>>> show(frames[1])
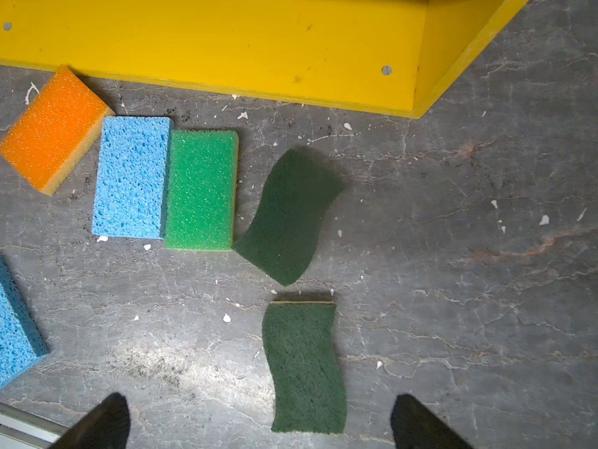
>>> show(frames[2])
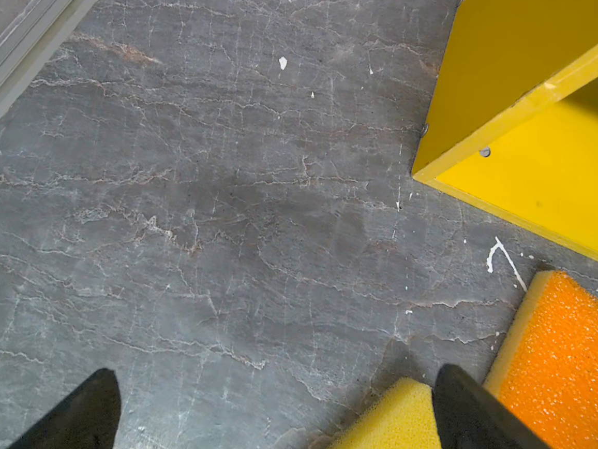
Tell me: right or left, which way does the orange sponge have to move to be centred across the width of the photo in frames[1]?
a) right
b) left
a
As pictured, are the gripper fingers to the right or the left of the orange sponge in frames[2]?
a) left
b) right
a
